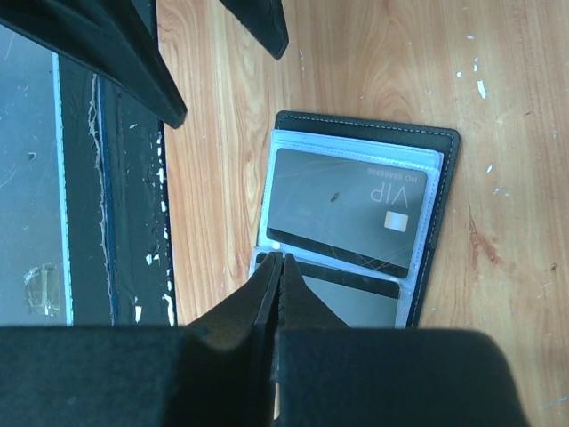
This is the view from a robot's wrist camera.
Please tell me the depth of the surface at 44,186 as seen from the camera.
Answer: 14.1 inches
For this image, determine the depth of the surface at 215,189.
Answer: 10.2 inches
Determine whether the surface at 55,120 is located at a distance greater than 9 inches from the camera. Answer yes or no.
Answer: Yes
